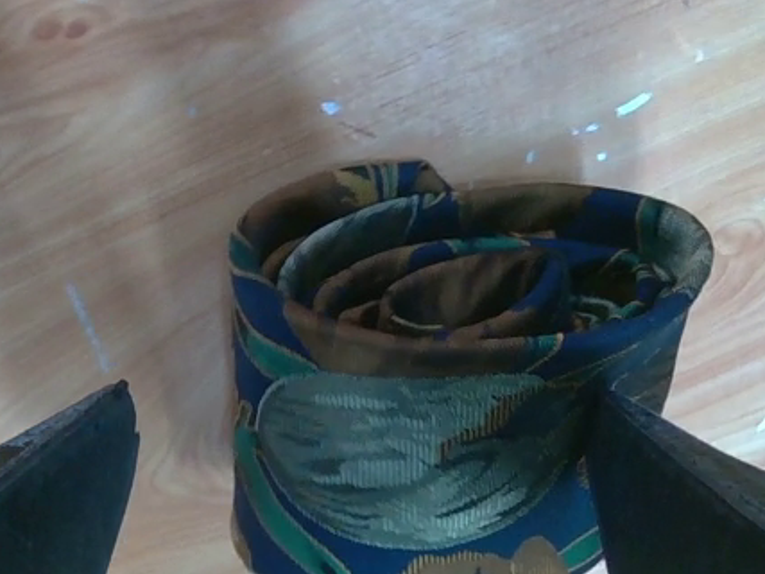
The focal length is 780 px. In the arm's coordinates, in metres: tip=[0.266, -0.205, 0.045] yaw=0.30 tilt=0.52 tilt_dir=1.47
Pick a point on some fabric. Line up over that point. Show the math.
Fabric: at (445, 305)
Going straight down, the gripper lands at: (359, 403)
Error right in the image ~ 0.016 m
Error up in the image ~ 0.020 m
Image right, in the arm's axes = (cos(yaw), sin(yaw)) = (cos(0.30), sin(0.30)) = (0.955, 0.296)
Image up, in the arm's axes = (-sin(yaw), cos(yaw)) = (-0.296, 0.955)
Move = error right * image right + error up * image up = 0.016 * (0.955, 0.296) + 0.020 * (-0.296, 0.955) = (0.009, 0.024) m
New position = tip + move = (0.266, -0.205) + (0.009, 0.024) = (0.275, -0.181) m
Length of the move = sqrt(0.009**2 + 0.024**2) = 0.026 m
Already lined up (within 0.02 m)? 0.026 >= 0.02, so no
